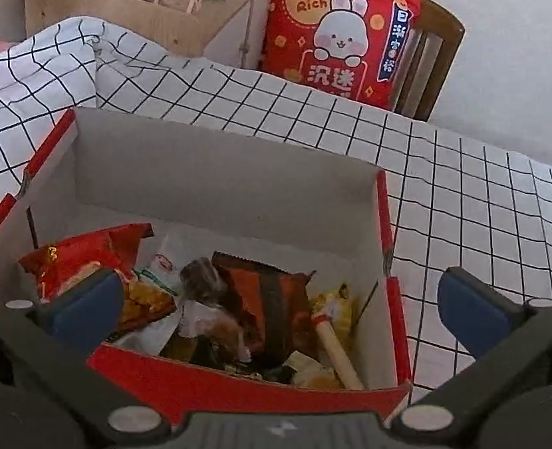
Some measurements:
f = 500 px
> Distance, the spot at pixel 513,80 to the spot at pixel 236,113?
a) 75.6 in
b) 158.4 in
c) 36.1 in
c)
> For the spot at pixel 413,76 and the spot at pixel 236,113, which is farther from the camera?
a) the spot at pixel 236,113
b) the spot at pixel 413,76
b)
> Camera distance of the spot at pixel 88,244?
a) 19.0 in
b) 46.6 in
c) 29.7 in
d) 12.1 in
d)
> Estimate, in the real 3D scene, the distance from the spot at pixel 320,239 to the spot at pixel 88,244.
a) 9.0 in
b) 4.7 in
c) 17.1 in
d) 32.4 in
a)
> In this image, is the spot at pixel 547,288 over 10 in away from the camera?
a) Yes
b) No
a)
> Identify whichever of the spot at pixel 513,80 and the spot at pixel 320,239 lies farther from the camera.
a) the spot at pixel 513,80
b) the spot at pixel 320,239
a)
> Compute the depth of the spot at pixel 523,278 in camera coordinates.
a) 11.8 in
b) 31.9 in
c) 19.4 in
c)
